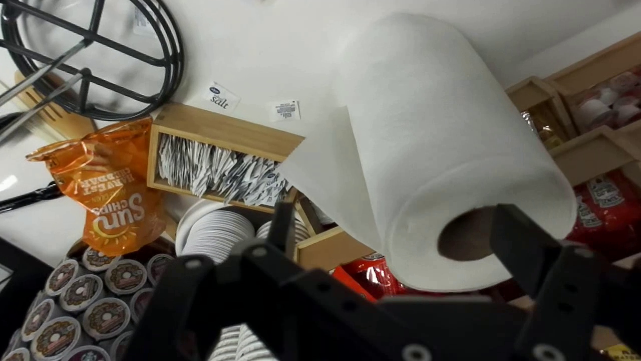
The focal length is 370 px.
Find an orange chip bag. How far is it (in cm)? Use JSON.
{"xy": [96, 163], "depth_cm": 42.0}
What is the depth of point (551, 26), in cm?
41.8
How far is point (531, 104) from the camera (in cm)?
43.0
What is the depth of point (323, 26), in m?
0.40
